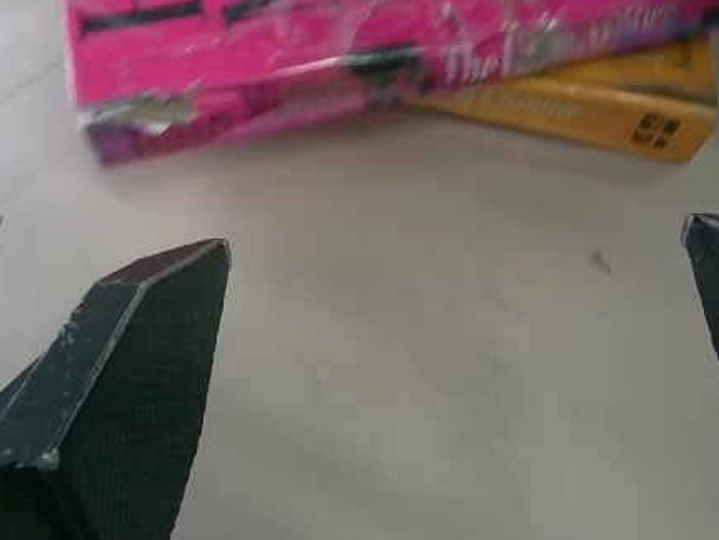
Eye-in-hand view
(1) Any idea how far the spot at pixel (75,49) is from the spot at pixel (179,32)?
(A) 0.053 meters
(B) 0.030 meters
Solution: B
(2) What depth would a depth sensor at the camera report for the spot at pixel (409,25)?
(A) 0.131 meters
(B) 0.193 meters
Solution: B
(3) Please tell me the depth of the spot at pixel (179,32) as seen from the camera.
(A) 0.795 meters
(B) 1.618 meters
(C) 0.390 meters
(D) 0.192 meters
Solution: D
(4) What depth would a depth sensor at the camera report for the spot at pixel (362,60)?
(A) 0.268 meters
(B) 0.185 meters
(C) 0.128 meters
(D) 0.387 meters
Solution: B
